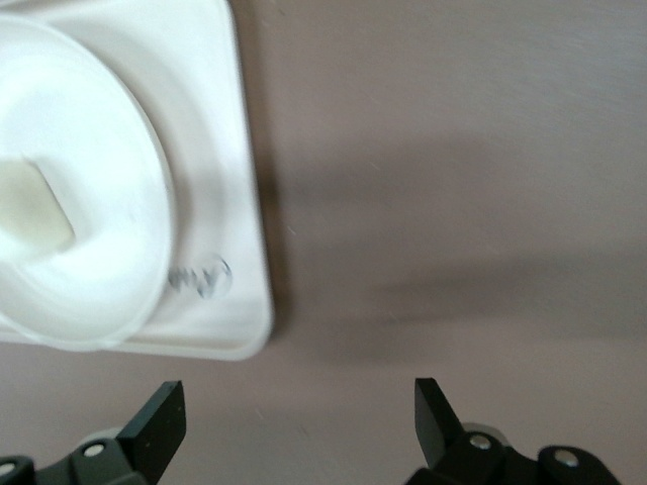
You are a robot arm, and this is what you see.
| the plate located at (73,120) alignment move from the gripper's centerline (inches; count right and up as positive) | (-6, 5) |
| the plate along-axis offset from fingertips (inches) | 4 |
